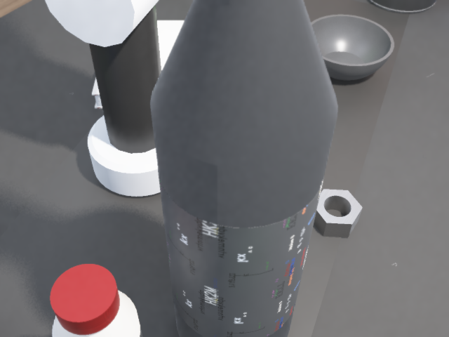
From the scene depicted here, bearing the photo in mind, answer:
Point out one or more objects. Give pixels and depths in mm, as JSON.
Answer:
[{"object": "nut", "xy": [339, 204], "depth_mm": 409}]

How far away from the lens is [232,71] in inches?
6.98

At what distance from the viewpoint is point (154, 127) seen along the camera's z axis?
210mm

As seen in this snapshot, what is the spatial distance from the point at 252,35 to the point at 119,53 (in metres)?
0.18

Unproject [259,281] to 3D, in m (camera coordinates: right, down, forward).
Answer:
(0.017, 0.053, 0.251)

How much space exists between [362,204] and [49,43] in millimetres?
363

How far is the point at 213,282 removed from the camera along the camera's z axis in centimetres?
25.3

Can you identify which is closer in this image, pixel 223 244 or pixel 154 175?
pixel 223 244

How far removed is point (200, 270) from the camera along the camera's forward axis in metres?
0.25

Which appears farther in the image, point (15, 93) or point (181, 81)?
point (15, 93)

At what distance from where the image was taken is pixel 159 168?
22.7 centimetres

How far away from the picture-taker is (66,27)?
323mm

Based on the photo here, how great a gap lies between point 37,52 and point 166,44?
13.7cm

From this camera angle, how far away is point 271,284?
0.26 meters

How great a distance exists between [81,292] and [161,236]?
0.502 feet

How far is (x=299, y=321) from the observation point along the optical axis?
0.35 metres

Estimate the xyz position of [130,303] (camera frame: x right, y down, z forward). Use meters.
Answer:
(-0.048, 0.069, 0.272)

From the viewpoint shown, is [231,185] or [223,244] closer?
[231,185]
